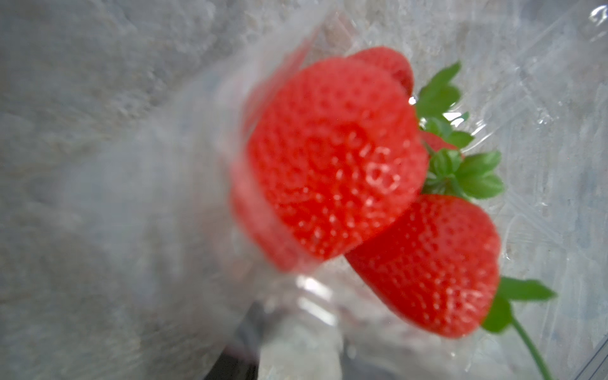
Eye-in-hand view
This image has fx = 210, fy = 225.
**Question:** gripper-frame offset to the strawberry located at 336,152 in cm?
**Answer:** 1.0 right; 7.1 up; 0.5 back

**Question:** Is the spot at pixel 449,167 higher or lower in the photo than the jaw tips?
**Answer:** higher

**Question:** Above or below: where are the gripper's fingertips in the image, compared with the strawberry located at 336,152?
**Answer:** below

